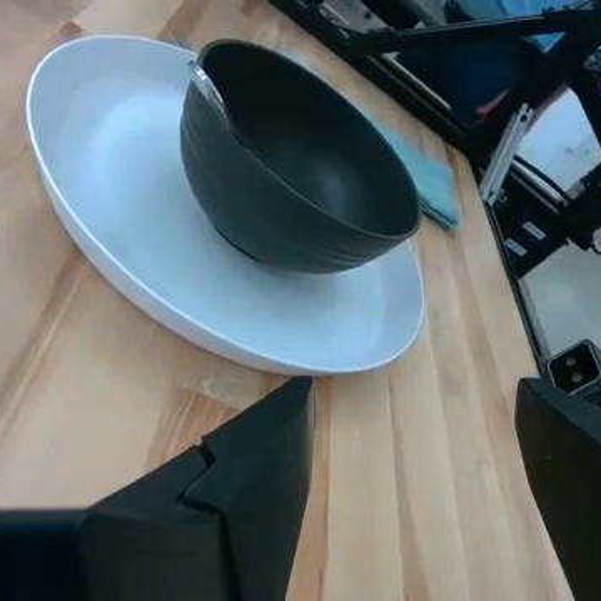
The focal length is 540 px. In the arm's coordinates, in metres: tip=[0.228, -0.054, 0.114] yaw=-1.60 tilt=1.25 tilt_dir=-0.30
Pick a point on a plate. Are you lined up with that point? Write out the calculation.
Plate: at (106, 186)
Going straight down, the gripper lands at: (169, 571)
Offset right in the picture ≈ -0.075 m
Offset up in the picture ≈ 0.142 m
Picture right, in the arm's axes = (cos(yaw), sin(yaw)) = (cos(-1.60), sin(-1.60)) = (-0.029, -1.000)
Picture up, in the arm's axes = (-sin(yaw), cos(yaw)) = (1.000, -0.029)
Move = offset right × picture right + offset up × picture up = -0.075 × (-0.029, -1.000) + 0.142 × (1.000, -0.029) = (0.144, 0.071) m
Target = tip + move = (0.228, -0.054) + (0.144, 0.071) = (0.372, 0.017) m
Length of the move = √(0.144² + 0.071²) = 0.161 m
Lined up (within 0.02 m)? 0.161 ≥ 0.02, so no
